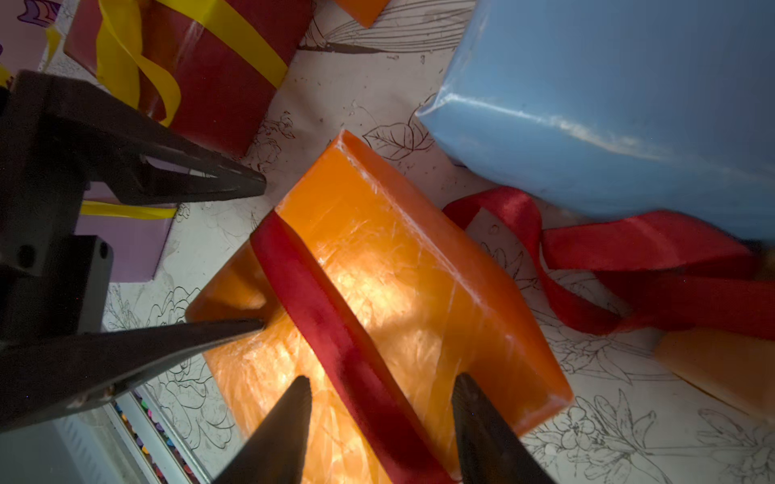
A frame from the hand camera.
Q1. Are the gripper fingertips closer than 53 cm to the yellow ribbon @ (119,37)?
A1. yes

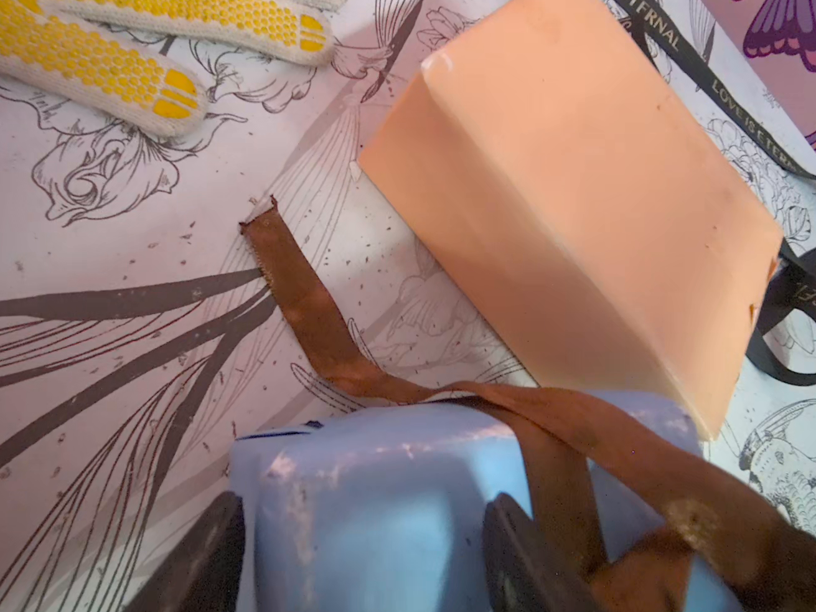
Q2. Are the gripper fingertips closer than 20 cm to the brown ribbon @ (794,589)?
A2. yes

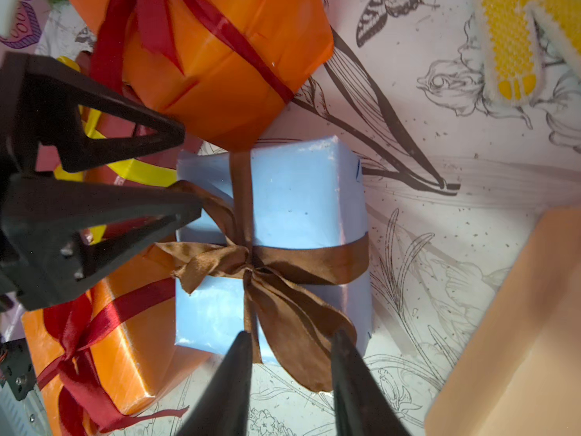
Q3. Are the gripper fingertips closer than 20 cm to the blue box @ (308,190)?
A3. yes

